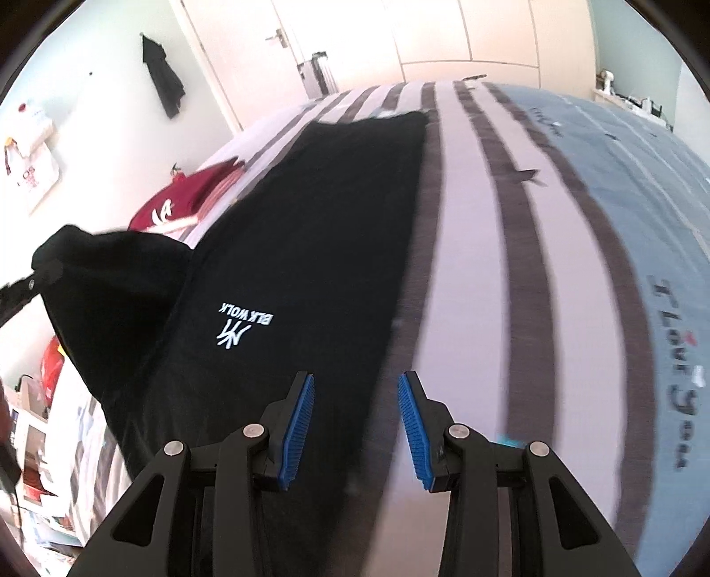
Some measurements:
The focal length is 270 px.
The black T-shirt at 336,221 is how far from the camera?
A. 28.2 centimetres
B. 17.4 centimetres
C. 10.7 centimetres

A. 28.2 centimetres

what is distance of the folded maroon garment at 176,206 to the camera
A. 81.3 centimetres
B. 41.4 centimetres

B. 41.4 centimetres

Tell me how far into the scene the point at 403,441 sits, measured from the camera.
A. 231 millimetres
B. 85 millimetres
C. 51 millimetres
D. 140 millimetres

D. 140 millimetres

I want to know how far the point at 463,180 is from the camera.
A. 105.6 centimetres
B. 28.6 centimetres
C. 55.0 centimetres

B. 28.6 centimetres

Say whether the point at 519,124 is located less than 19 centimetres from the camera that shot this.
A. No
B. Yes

A. No

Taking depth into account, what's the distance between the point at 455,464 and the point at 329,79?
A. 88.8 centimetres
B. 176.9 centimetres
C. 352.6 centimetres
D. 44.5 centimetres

B. 176.9 centimetres

